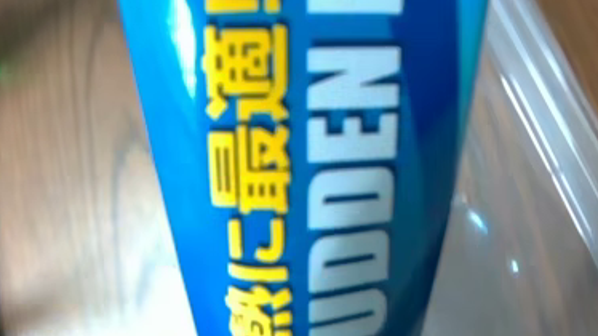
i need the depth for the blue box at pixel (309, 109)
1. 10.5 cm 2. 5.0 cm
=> 2
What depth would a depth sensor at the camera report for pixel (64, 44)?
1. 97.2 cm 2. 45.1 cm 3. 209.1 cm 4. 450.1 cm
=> 2
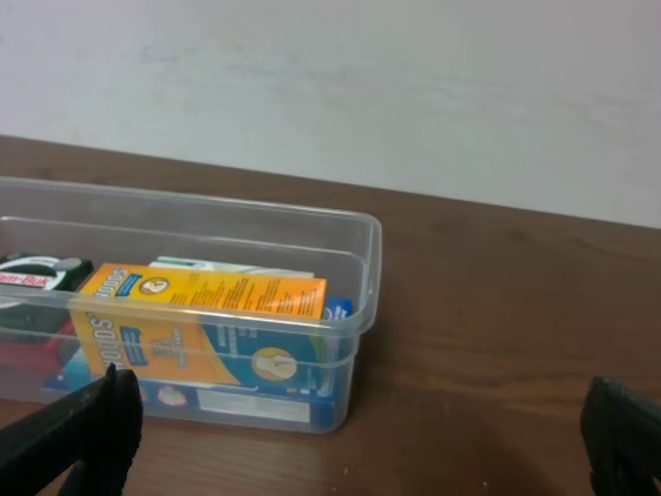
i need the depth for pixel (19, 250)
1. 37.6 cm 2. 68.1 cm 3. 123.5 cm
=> 1
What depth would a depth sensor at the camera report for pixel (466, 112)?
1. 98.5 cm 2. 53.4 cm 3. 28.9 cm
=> 2
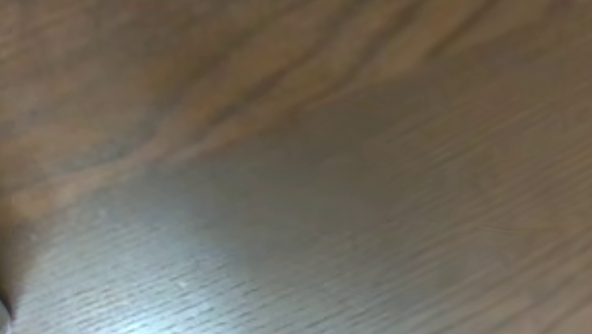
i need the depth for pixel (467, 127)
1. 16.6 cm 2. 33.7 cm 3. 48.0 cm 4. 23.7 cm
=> 2
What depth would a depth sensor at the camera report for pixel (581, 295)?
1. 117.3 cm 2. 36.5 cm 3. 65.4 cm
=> 2
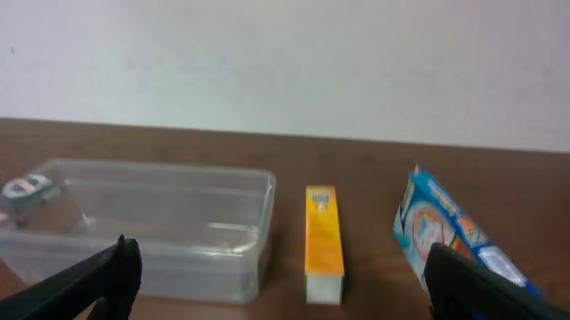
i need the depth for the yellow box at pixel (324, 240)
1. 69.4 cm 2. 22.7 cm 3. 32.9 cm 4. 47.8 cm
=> 3
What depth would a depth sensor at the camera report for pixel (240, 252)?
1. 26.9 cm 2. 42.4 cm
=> 1
